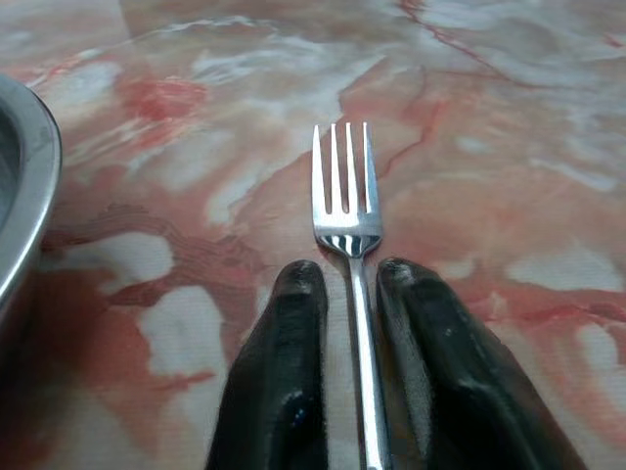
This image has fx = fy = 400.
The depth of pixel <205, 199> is 0.146 metres.
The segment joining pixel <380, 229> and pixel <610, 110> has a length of 0.141 metres.
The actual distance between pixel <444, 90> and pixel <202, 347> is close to 0.170 metres.
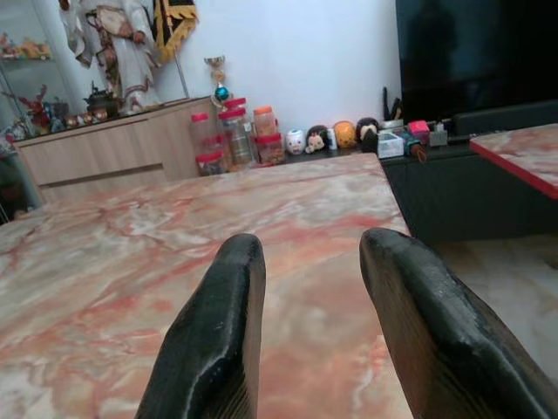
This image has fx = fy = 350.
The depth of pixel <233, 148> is 1.466 metres.
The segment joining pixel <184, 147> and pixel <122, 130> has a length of 0.226 metres.
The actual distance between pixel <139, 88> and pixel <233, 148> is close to 0.443 metres.
